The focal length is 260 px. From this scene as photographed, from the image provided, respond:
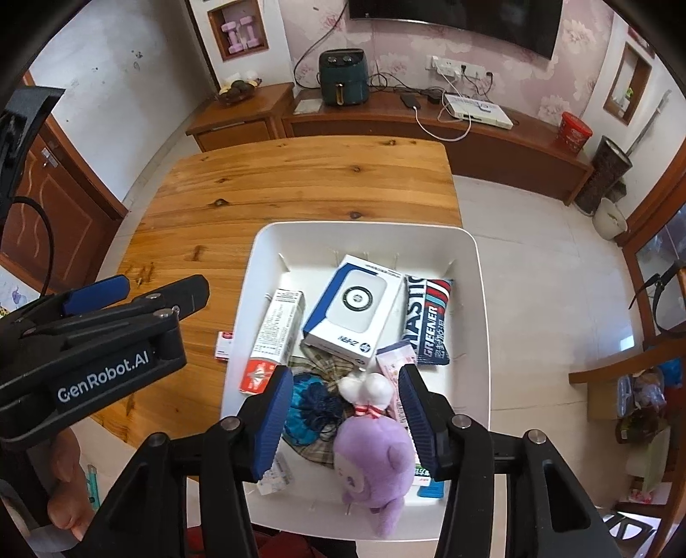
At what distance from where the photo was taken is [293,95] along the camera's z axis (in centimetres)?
109.6

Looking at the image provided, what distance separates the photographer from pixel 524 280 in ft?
3.301

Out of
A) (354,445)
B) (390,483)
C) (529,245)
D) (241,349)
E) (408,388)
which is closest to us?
(408,388)

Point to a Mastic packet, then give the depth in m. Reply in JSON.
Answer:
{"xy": [427, 320], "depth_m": 0.274}

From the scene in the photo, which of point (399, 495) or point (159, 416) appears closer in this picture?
point (399, 495)

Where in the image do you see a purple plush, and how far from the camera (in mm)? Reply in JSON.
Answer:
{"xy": [373, 447], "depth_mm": 183}

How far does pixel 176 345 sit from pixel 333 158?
469 millimetres

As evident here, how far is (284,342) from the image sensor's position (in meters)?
0.269

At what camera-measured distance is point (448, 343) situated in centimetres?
29.0

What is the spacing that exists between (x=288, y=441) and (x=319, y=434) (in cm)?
4.3

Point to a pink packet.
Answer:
[397, 365]

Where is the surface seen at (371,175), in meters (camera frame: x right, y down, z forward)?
(0.041, -0.217, 0.416)

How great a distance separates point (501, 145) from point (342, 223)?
4.101ft

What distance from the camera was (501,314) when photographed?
0.961 meters

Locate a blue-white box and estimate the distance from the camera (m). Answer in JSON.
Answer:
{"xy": [356, 309], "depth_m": 0.273}

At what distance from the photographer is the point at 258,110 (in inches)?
35.66

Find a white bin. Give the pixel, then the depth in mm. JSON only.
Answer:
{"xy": [365, 230], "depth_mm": 280}

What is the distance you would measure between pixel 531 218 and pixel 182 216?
1521 millimetres

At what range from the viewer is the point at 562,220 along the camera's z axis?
112.0 centimetres

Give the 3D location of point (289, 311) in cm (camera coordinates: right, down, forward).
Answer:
(-6.6, 1.0, 29.2)

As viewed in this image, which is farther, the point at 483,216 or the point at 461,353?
the point at 483,216

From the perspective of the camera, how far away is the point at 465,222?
1.141 metres
